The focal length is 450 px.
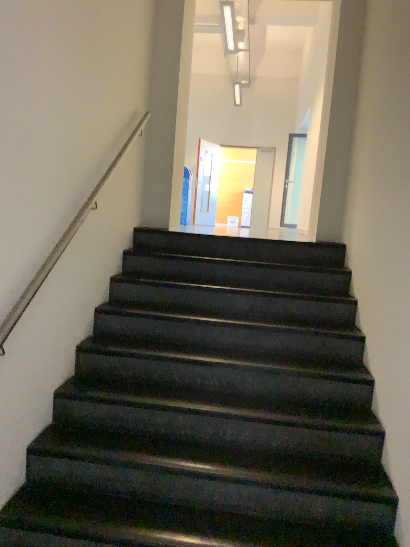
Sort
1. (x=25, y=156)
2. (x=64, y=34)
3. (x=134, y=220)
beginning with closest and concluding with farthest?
(x=25, y=156), (x=64, y=34), (x=134, y=220)

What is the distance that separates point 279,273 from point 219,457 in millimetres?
1475

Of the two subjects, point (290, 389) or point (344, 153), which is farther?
point (344, 153)

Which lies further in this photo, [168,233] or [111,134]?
[168,233]

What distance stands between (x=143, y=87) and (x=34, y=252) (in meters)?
2.13

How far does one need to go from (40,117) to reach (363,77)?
7.52 feet

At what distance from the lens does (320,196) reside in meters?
3.92

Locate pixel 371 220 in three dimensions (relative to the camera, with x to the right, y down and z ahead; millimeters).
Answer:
(1007, -285, 2729)

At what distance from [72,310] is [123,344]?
41cm

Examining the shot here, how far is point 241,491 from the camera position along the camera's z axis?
6.57ft

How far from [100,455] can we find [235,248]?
186cm

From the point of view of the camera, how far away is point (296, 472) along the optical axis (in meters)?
2.07

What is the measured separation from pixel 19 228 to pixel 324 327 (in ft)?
6.25

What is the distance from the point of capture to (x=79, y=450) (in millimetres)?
2119

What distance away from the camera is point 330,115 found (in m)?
3.72

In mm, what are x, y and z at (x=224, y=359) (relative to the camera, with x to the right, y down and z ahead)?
(115, 526, 2609)

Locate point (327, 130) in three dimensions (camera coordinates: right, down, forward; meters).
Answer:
(1.02, -1.14, 3.78)

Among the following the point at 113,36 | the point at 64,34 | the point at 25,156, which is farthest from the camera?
the point at 113,36

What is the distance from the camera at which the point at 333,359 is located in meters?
2.64

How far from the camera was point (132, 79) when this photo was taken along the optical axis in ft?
10.6

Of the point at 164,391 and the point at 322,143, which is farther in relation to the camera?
the point at 322,143

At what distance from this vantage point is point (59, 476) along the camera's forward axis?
81.7 inches

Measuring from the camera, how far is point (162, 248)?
354 cm
